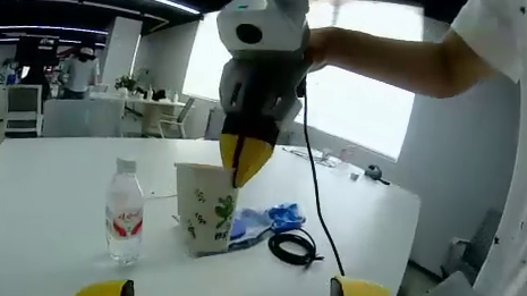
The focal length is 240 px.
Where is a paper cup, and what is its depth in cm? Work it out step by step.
Location: (206, 193)
Edges: (178, 209), (234, 206)
Apparent size = sqrt((234 - 178)^2 + (209 - 206)^2) = 56 px
True size ≈ 5.3 cm
Distance = focal length * true size / apparent size = 240 * 5.3 / 56 = 22.7 cm
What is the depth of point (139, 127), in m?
4.571
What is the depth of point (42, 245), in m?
0.304
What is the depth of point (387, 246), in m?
0.595
